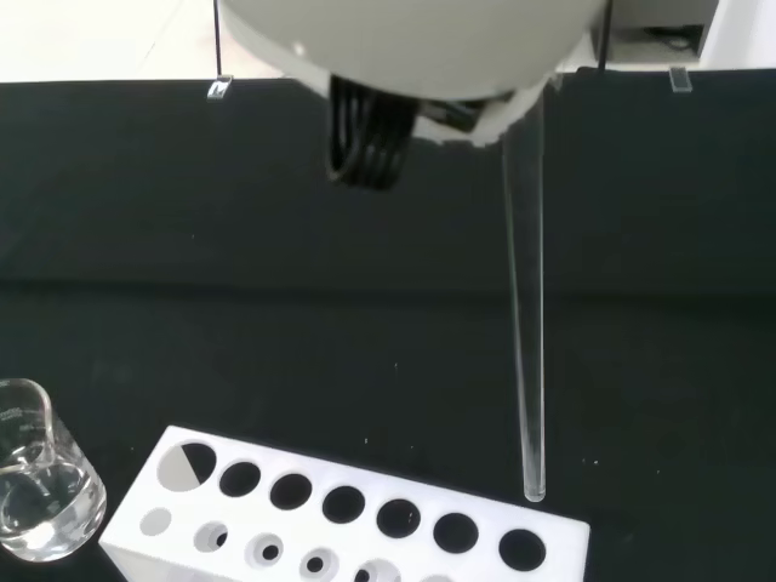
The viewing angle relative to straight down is 45 degrees.
